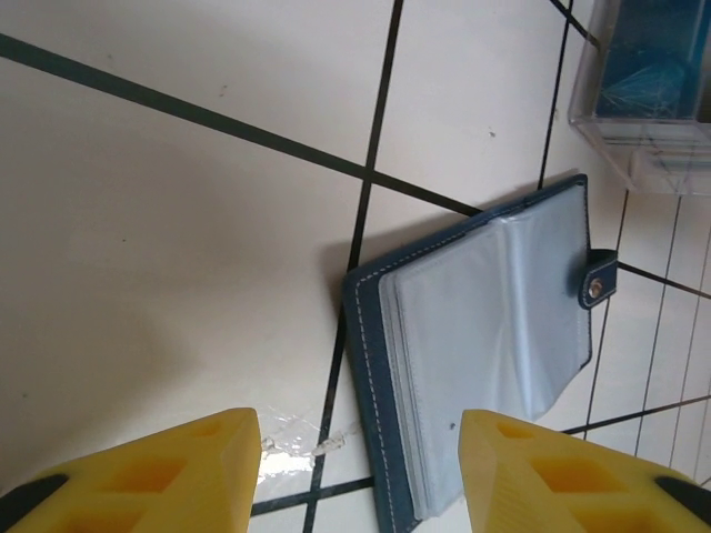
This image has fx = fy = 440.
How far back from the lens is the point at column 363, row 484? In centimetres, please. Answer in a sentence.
The camera's distance to the point at column 363, row 484 comes out to 14.8 centimeters.

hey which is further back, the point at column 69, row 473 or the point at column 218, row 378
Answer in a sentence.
Between the point at column 218, row 378 and the point at column 69, row 473, the one that lies farther from the camera is the point at column 218, row 378.

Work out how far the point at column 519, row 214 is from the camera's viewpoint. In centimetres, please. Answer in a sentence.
Looking through the camera, the point at column 519, row 214 is about 17.5 centimeters away.

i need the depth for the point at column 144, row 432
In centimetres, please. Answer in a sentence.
The camera is separated from the point at column 144, row 432 by 10.1 centimeters.

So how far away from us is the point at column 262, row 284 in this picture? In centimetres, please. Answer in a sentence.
The estimated depth of the point at column 262, row 284 from the camera is 11.6 centimeters.

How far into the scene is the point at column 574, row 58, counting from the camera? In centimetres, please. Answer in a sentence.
Relative to the camera, the point at column 574, row 58 sits at a depth of 20.5 centimeters.

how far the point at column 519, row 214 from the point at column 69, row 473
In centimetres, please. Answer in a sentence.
The point at column 519, row 214 and the point at column 69, row 473 sit about 16.3 centimeters from each other.

